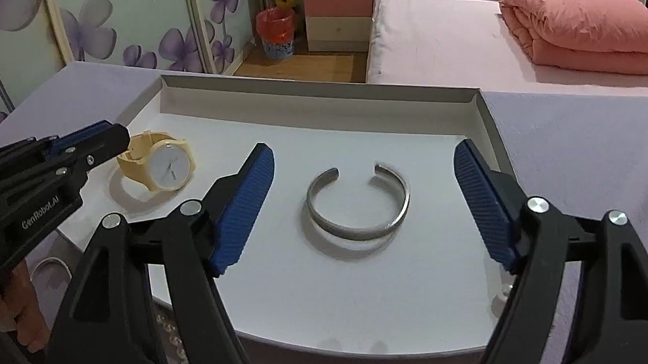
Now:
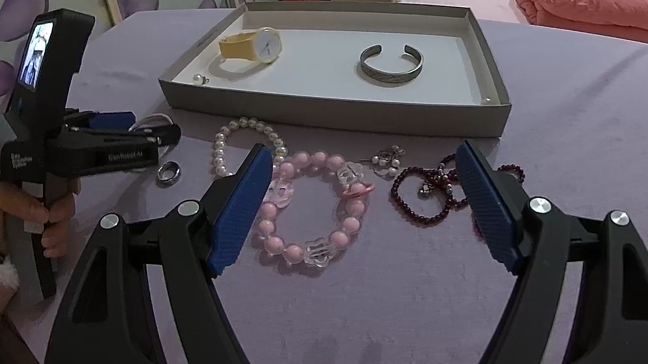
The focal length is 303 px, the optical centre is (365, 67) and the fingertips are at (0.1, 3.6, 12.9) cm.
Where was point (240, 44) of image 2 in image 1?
[133, 164]
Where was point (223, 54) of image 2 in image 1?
[123, 170]
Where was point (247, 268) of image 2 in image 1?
out of view
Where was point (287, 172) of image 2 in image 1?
out of view
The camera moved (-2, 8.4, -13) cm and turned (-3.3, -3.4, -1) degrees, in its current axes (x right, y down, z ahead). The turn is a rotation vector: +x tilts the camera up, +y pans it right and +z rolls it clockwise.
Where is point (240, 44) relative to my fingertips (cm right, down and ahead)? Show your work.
In image 1: (133, 164)
Lens distortion: too large to triangulate
Estimated depth ~ 31.3 cm
Right of the camera ~ -13.8 cm
Down from the camera ~ -2.6 cm
Offset = (right, down, depth) - fingertips = (-13.8, -2.6, 31.3) - (0.1, 3.6, 12.9) = (-13.9, -6.2, 18.4) cm
Would the fingertips close on that exact spot? no
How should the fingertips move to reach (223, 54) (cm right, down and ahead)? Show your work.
In image 1: (123, 170)
Lens distortion: too large to triangulate
Estimated depth ~ 32.7 cm
Right of the camera ~ -16.5 cm
Down from the camera ~ -1.5 cm
Offset = (right, down, depth) - fingertips = (-16.5, -1.5, 32.7) - (0.1, 3.6, 12.9) = (-16.6, -5.1, 19.8) cm
Would the fingertips close on that exact spot? no
